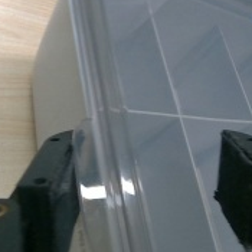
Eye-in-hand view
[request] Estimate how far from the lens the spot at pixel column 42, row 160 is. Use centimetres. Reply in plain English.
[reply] Looking through the camera, the spot at pixel column 42, row 160 is about 8.0 centimetres away.
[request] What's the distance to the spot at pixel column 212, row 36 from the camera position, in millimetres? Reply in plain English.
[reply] The depth of the spot at pixel column 212, row 36 is 215 millimetres.
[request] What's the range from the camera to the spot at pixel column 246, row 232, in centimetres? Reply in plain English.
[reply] Seen from the camera, the spot at pixel column 246, row 232 lies at a depth of 8.3 centimetres.
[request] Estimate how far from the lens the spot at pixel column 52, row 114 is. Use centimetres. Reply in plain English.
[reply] Measured from the camera, the spot at pixel column 52, row 114 is 14.9 centimetres away.
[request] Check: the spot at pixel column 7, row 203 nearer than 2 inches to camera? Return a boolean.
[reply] False
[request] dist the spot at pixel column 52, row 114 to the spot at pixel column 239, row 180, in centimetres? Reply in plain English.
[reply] The Euclidean distance from the spot at pixel column 52, row 114 to the spot at pixel column 239, row 180 measures 9.4 centimetres.
